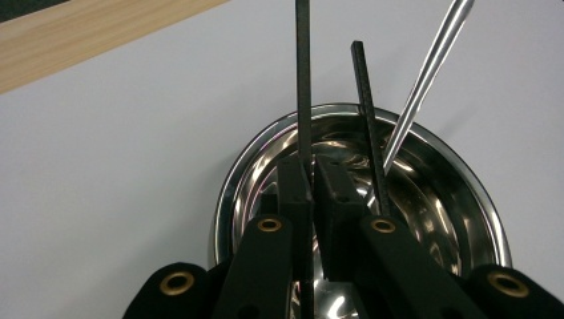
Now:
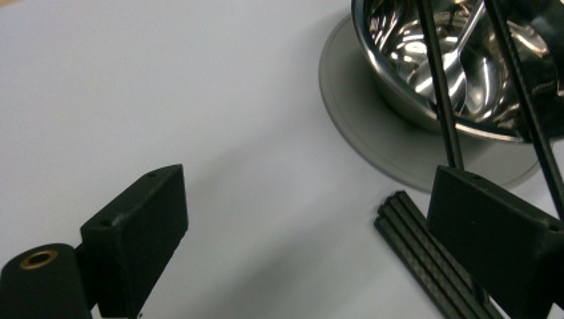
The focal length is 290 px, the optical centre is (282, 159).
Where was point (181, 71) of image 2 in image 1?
[42, 249]
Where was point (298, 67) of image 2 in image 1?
[186, 232]
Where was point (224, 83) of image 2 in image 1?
[93, 263]
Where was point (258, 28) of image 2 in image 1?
[145, 179]
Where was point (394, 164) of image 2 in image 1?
out of view
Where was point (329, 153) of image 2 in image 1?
out of view
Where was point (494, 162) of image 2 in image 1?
out of view
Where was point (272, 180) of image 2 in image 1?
out of view
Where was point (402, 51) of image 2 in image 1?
hidden
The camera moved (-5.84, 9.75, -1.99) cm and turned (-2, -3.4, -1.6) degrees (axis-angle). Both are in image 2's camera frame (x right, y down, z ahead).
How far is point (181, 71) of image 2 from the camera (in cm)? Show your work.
Same point in image 1: (42, 249)
Lens distortion: small
Corrected for the turn = (42, 249) rotated by (2, 3.4, 1.6) degrees = (70, 228)
Parallax in y = 228 - 71 = 157 px
Pixels from centre = 228 - 159 = 69 px
Depth = (focal length · move down - pixels from centre · move ahead) / parallax = (290 · 9.75 - 69 · (-1.99)) / 157 = (2827.5 - (-137.31)) / 157 = 2964.81 / 157 = 18.9 cm
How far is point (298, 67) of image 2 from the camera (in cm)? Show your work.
Same point in image 1: (186, 232)
Lens distortion: small
Corrected for the turn = (186, 232) rotated by (2, 3.4, 1.6) degrees = (204, 218)
Parallax in y = 218 - 67 = 151 px
Pixels from centre = 218 - 159 = 59 px
Depth = (focal length · move down - pixels from centre · move ahead) / parallax = (290 · 9.75 - 59 · (-1.99)) / 151 = (2827.5 - (-117.41)) / 151 = 2944.91 / 151 = 19.5 cm
